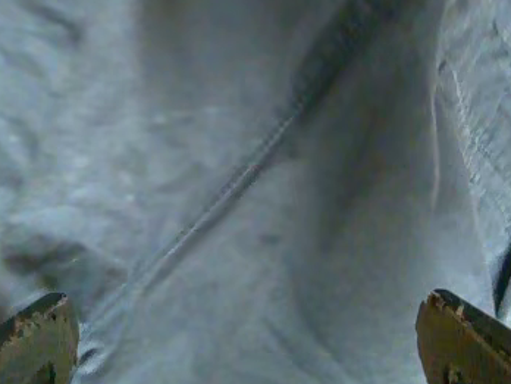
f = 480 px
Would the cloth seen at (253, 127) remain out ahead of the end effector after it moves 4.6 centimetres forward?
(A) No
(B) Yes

B

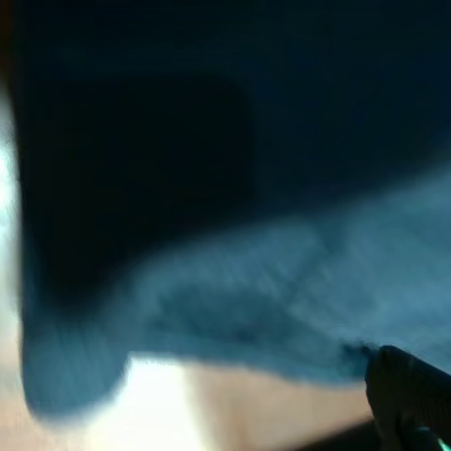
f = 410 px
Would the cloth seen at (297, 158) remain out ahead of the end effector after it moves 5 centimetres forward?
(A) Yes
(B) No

B

